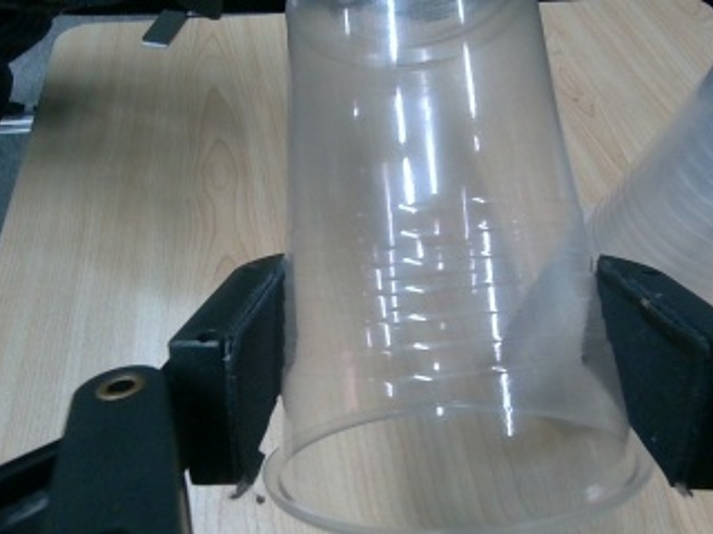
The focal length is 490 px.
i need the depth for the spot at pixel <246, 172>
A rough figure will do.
0.32 m
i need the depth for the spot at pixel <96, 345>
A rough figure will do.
0.26 m
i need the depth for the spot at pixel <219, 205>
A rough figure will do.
0.31 m
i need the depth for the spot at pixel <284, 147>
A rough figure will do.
0.34 m
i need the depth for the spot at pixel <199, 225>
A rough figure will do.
0.30 m
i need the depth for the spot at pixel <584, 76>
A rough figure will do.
0.39 m
